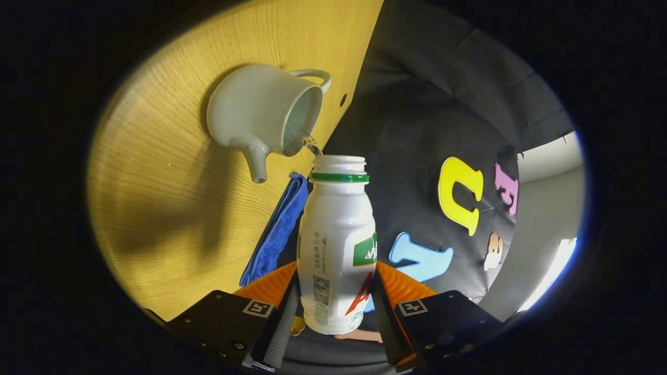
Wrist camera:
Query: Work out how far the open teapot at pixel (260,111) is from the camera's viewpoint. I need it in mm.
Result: 91 millimeters
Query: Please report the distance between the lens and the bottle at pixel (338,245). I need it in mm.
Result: 88 millimeters
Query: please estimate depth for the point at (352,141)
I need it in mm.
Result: 574 millimeters
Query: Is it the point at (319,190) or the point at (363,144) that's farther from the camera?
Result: the point at (363,144)
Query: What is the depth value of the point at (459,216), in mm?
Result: 508 millimeters
